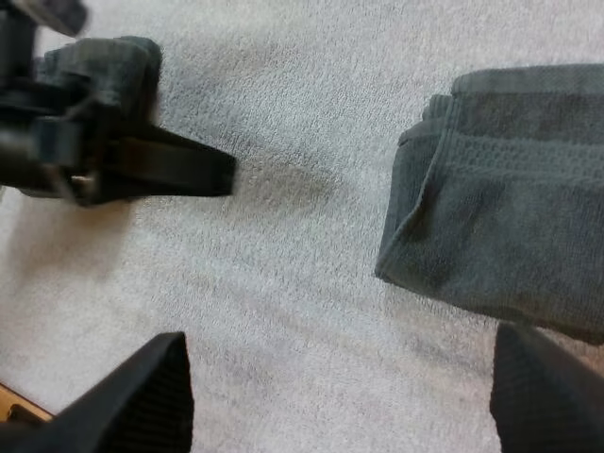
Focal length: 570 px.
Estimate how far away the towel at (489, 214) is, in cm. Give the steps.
True size: about 16.7 cm
Edge pixels: (489, 70), (489, 315)
Size in the image = 315 - 70 = 245 px
Distance = focal length * true size / size in the image = 570 * 16.7 / 245 = 38.9 cm
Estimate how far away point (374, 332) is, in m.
0.407
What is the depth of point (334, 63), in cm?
47.5
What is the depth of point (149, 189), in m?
0.326
